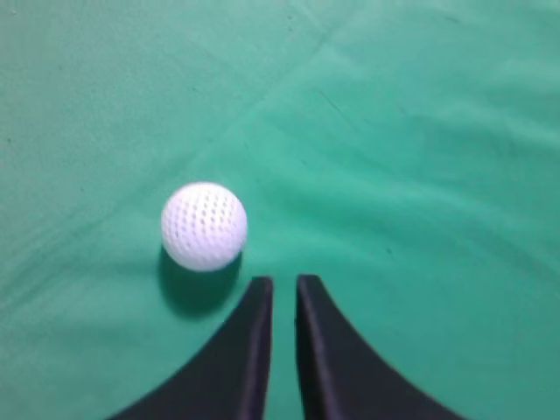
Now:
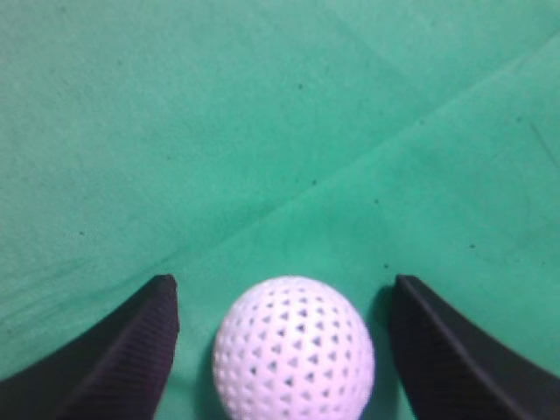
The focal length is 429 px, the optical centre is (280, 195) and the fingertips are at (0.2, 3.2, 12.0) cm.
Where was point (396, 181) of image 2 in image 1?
[255, 133]
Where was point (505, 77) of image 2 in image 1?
[301, 69]
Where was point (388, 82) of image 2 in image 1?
[240, 80]
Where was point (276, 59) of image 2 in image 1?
[178, 77]
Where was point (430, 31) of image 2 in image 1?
[256, 50]
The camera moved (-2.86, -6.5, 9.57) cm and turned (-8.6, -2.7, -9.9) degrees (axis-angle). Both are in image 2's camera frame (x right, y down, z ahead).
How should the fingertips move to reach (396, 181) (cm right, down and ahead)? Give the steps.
Same point in image 1: (255, 133)
Lens distortion: small
Corrected for the turn = (255, 133) rotated by (8.6, 2.7, 9.9) degrees = (292, 64)
Shift in y = 64 - 181 = -117 px
Pixels from centre = 64 - 195 = -131 px
Depth = (focal length * move down - pixels from centre * move ahead) / shift = (429 * (-6.5) - (-131) * 9.57) / (-117) = (-2788.5 - (-1253.67)) / (-117) = -1534.83 / (-117) = 13.1 cm
Right of the camera = (x - centre x) * depth / focal length = (396 - 280) * 13.1 / 429 = 3.5 cm
Down from the camera = (y - centre y) * depth / focal length = (181 - 195) * 13.1 / 429 = -0.4 cm
From the fingertips = (right, down, depth) - fingertips = (3.5, -0.4, 13.1) - (0.2, 3.2, 12.0) = (3.3, -3.6, 1.1) cm
Would closing now pinch that exact spot? no
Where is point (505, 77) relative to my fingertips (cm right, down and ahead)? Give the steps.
Same point in image 1: (301, 69)
Lens distortion: small
Corrected for the turn = (301, 69) rotated by (8.6, 2.7, 9.9) degrees = (352, 3)
Shift in x = 352 - 505 = -153 px
Pixels from centre = 352 - 280 = 72 px
Depth = (focal length * move right - pixels from centre * move ahead) / shift = (429 * (-2.86) - 72 * 9.57) / (-153) = (-1226.94 - 689.04) / (-153) = -1915.98 / (-153) = 12.5 cm
Right of the camera = (x - centre x) * depth / focal length = (505 - 280) * 12.5 / 429 = 6.6 cm
Down from the camera = (y - centre y) * depth / focal length = (77 - 195) * 12.5 / 429 = -3.4 cm
From the fingertips = (right, down, depth) - fingertips = (6.6, -3.4, 12.5) - (0.2, 3.2, 12.0) = (6.4, -6.6, 0.5) cm
Would closing now pinch that exact spot? no
